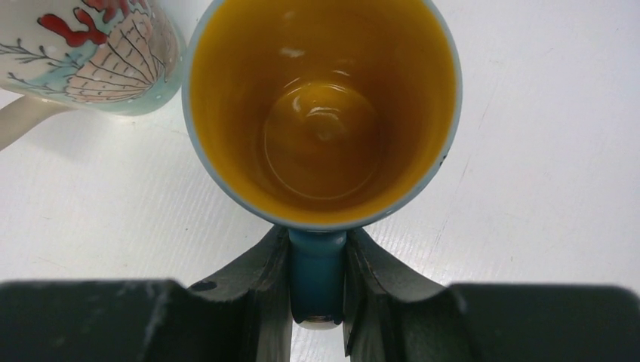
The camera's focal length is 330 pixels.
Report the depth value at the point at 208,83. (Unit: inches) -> 3.9 in.
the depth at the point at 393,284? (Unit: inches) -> I'd say 2.9 in.
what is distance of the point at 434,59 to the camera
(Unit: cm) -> 9.9 cm or so.
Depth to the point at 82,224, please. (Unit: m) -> I'd say 0.210 m.
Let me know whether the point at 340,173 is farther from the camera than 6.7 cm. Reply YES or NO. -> YES
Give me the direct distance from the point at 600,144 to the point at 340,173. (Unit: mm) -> Best guess: 185 mm.
